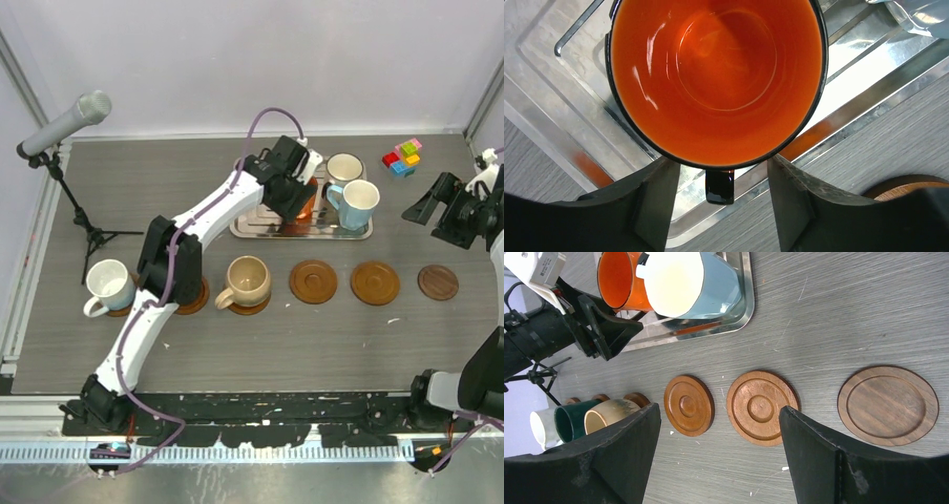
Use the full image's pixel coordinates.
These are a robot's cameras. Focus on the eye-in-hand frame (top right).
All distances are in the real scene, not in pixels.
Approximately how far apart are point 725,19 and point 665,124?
0.070m

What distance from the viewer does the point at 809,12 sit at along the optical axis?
0.277 feet

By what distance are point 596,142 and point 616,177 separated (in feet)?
0.119

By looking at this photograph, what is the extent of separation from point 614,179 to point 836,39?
0.709 feet

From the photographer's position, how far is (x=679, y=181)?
20.3 cm

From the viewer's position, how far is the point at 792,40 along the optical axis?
10.4 cm

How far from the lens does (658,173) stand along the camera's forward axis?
10.4 cm

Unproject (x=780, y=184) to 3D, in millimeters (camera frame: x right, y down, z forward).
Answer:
(27, 28, 113)

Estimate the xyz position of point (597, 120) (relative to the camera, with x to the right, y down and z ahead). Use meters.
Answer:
(-0.109, -0.006, 0.190)

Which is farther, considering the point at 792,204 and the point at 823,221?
the point at 792,204

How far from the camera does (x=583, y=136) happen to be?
0.196 meters

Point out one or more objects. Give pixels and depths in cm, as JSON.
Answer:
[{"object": "orange cup", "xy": [719, 78], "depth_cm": 13.7}, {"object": "dark handle", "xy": [719, 186], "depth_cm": 11.8}]

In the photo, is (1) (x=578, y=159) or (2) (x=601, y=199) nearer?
(2) (x=601, y=199)

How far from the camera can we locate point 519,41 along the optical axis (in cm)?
17.5

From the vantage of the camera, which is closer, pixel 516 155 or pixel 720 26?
pixel 720 26

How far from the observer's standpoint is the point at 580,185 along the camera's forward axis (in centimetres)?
20.5

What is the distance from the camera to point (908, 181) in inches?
7.11

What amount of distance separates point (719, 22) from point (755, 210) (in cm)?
16.0
